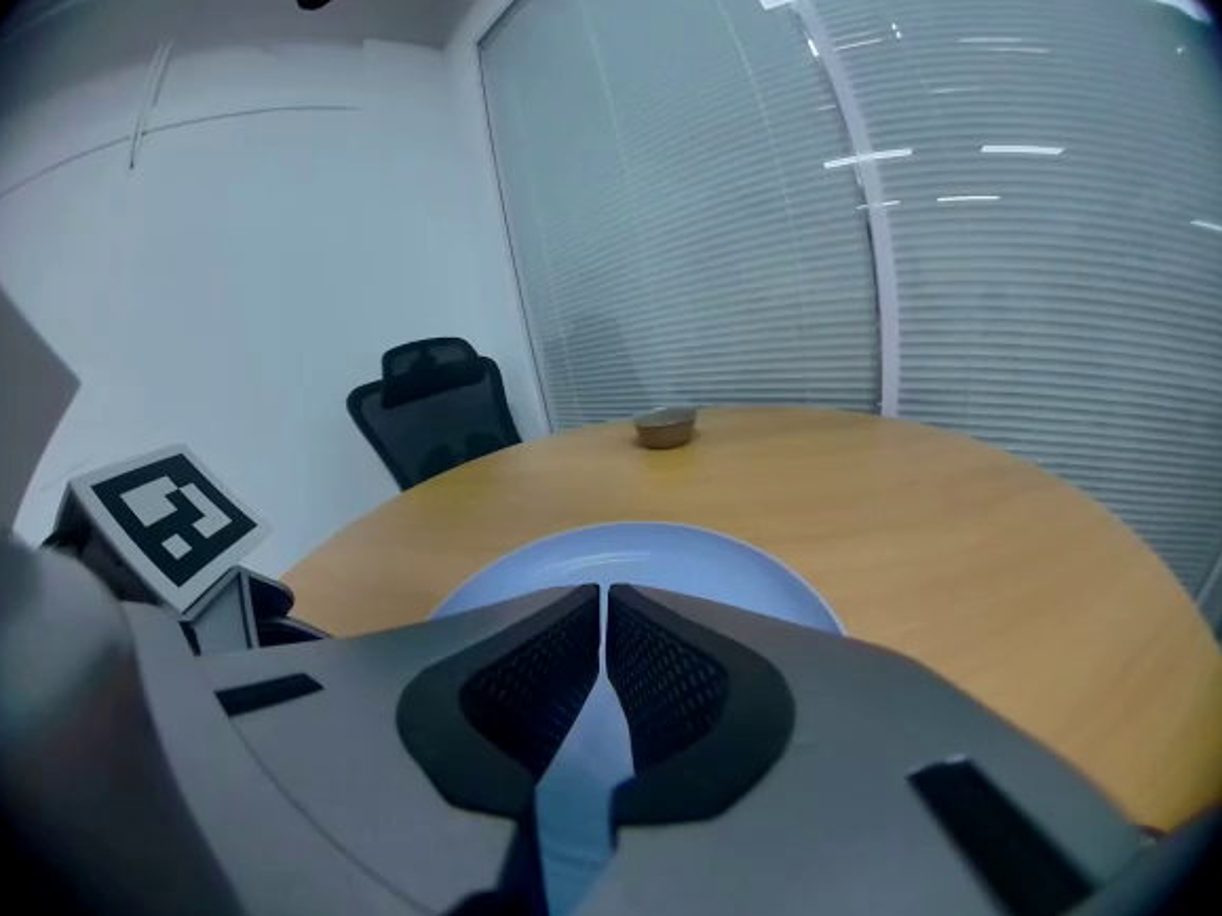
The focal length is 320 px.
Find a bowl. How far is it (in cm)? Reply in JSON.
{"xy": [665, 429], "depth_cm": 49.6}
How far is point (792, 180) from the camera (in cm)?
49.2
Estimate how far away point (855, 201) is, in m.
0.436
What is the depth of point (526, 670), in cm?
6.7
